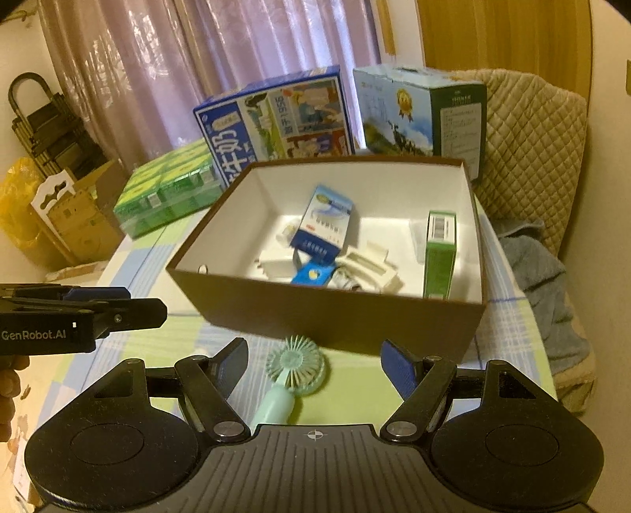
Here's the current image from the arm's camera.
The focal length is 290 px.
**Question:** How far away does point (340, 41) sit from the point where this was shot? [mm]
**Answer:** 1067 millimeters

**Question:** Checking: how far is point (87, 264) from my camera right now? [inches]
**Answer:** 44.7 inches

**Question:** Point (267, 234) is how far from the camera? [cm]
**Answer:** 51.3 centimeters

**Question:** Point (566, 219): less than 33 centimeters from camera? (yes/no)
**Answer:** No

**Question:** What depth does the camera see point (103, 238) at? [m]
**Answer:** 1.081 meters

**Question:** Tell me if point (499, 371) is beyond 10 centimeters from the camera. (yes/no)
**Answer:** No

